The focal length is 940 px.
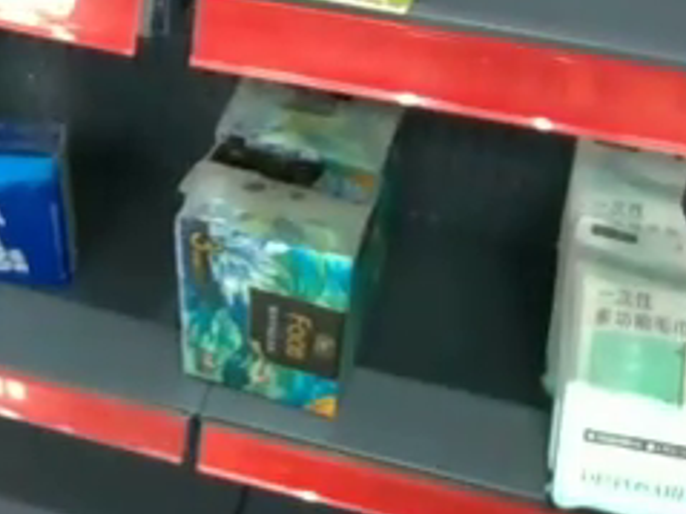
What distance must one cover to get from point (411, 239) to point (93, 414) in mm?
354

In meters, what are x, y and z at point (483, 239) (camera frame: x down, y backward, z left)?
(-0.017, -0.952, -0.137)

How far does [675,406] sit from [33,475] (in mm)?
741

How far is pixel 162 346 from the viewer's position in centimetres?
82.2

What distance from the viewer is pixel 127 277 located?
872mm

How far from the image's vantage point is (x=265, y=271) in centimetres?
67.9

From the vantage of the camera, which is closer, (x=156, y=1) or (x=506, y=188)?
(x=156, y=1)

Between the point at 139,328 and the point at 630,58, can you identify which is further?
the point at 139,328

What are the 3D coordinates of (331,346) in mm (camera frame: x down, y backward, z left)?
(67, -717, 10)

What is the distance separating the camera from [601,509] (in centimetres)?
72.9

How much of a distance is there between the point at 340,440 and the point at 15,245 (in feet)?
1.081

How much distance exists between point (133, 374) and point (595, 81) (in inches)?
18.83

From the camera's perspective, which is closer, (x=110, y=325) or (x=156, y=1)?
(x=156, y=1)

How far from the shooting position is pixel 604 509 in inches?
28.71

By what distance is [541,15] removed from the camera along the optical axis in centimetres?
48.7

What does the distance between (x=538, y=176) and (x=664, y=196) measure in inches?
4.92

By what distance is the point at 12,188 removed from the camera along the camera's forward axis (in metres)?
0.769

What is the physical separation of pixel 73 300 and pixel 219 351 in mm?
175

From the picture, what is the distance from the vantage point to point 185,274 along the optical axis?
70.4cm

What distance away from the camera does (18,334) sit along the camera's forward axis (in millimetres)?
820

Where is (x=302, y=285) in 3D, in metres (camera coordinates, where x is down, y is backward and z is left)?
(0.021, -0.678, 0.029)
